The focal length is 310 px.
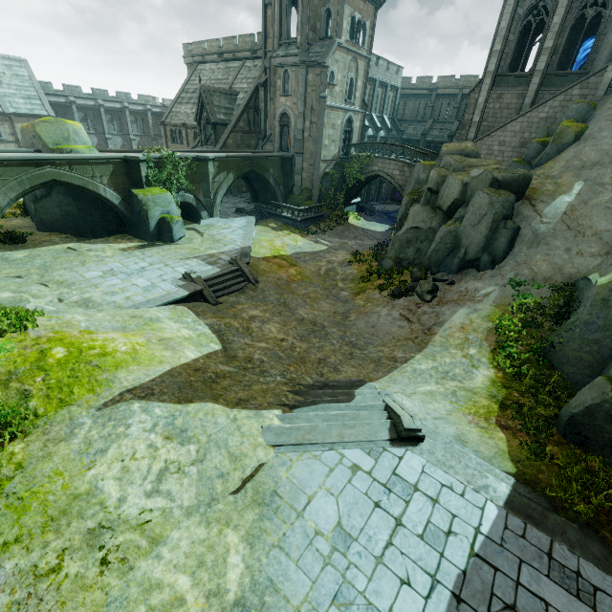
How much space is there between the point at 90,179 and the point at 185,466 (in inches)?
733

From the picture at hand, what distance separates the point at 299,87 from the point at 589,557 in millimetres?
33678

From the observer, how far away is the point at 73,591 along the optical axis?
16.6ft

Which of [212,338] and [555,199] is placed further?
[555,199]

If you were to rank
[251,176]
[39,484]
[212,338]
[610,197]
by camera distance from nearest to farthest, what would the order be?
[39,484] → [212,338] → [610,197] → [251,176]

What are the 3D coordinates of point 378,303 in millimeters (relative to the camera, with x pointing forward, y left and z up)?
(16938, -3996, 132)

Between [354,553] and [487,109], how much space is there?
32191 mm

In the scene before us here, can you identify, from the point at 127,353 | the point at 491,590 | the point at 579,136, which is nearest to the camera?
the point at 491,590

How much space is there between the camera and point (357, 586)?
5.55 metres

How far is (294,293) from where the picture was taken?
17.5 meters

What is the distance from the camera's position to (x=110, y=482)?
6340 millimetres

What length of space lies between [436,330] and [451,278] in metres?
3.99

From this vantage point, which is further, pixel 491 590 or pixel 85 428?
pixel 85 428

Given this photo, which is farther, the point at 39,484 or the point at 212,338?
the point at 212,338

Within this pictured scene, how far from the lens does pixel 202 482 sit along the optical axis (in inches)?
267

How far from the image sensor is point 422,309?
599 inches

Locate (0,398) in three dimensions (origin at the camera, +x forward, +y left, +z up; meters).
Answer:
(7.39, 7.38, -2.23)

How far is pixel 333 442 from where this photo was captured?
26.5 feet

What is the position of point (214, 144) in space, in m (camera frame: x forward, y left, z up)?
(32.59, 9.73, 17.16)

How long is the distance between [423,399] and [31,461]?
10.7 meters

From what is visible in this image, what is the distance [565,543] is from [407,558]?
11.3 feet

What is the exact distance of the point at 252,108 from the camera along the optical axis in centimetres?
3372

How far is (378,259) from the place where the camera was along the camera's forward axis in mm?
22594
